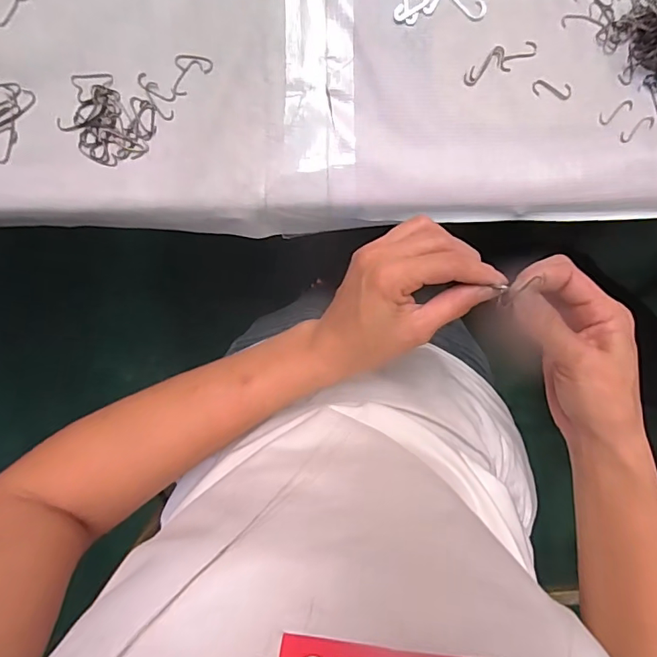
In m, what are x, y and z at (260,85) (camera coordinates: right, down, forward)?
(-0.061, -0.221, 0.427)

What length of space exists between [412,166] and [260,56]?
0.17m

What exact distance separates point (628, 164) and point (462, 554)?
1.300 ft

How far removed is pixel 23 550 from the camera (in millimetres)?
246

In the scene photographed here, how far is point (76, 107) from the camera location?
43.6 centimetres

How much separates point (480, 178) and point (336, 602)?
36.8cm

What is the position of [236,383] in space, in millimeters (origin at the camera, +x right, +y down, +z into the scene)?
(-57, 34, 313)

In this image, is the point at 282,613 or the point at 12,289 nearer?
the point at 282,613

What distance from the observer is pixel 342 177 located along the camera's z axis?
437 mm

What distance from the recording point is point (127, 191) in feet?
1.48

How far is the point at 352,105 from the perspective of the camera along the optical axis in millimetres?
427

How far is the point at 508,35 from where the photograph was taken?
409mm

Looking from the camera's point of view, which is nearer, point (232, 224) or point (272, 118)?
point (272, 118)

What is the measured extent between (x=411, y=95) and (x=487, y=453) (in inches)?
12.47

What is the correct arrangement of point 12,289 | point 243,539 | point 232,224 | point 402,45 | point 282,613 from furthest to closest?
point 12,289, point 232,224, point 402,45, point 243,539, point 282,613

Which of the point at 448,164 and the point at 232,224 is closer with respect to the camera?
the point at 448,164

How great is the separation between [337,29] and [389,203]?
0.16 metres

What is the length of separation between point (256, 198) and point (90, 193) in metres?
0.15

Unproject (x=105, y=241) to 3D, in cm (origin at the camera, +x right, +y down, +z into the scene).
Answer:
(-60.9, -24.5, 135.5)

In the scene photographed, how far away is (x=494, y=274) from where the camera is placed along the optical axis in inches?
11.55

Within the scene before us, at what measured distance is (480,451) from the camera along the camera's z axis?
0.37 metres

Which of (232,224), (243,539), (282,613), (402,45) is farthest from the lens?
(232,224)

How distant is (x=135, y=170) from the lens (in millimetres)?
446
